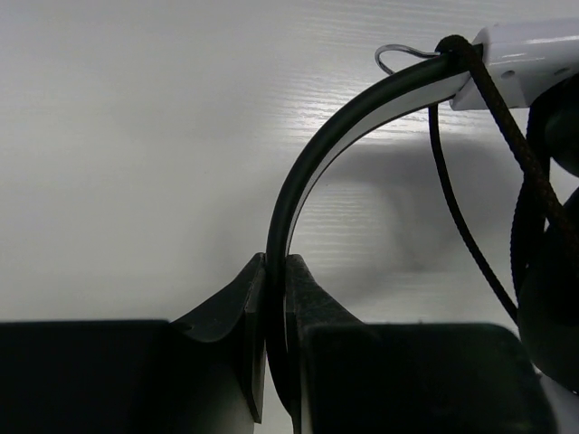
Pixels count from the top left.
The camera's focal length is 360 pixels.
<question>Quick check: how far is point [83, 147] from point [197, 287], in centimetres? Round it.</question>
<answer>10 centimetres or so.</answer>
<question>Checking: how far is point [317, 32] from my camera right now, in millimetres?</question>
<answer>Point [317, 32] sits about 207 millimetres away.</answer>
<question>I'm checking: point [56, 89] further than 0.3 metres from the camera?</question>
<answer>no</answer>
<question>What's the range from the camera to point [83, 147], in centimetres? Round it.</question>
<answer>Roughly 20 centimetres.</answer>
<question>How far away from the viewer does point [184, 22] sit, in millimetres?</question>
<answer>Depth: 202 millimetres.</answer>
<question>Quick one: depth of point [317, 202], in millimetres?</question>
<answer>It's roughly 210 millimetres from the lens.</answer>
